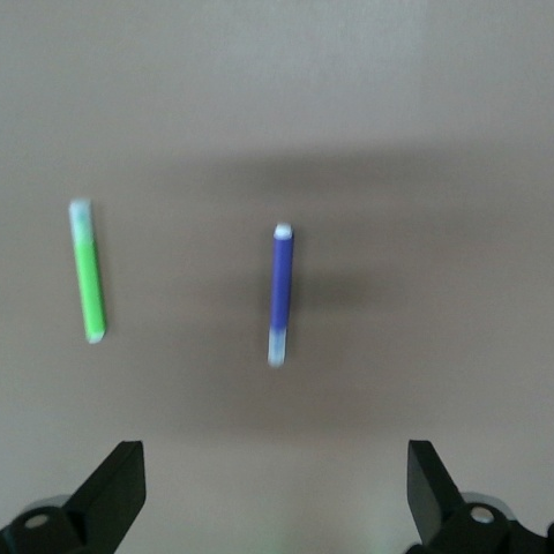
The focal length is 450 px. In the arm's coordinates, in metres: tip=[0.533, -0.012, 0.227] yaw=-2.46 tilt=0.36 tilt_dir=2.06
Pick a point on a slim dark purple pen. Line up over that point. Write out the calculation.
Slim dark purple pen: at (282, 294)
Where the gripper would land: (311, 235)
Offset right in the picture ≈ -0.026 m
Offset up in the picture ≈ -0.051 m
Picture right, in the arm's axes = (cos(yaw), sin(yaw)) = (cos(-2.46), sin(-2.46)) = (-0.777, -0.630)
Picture up, in the arm's axes = (-sin(yaw), cos(yaw)) = (0.630, -0.777)
Move = offset right × picture right + offset up × picture up = -0.026 × (-0.777, -0.630) + (-0.051) × (0.630, -0.777) = (-0.012, 0.056) m
New position = tip + move = (0.533, -0.012) + (-0.012, 0.056) = (0.521, 0.044) m
Length of the move = √((-0.012)² + 0.056²) = 0.057 m
Lined up already (within 0.02 m)? 0.057 ≥ 0.02, so no
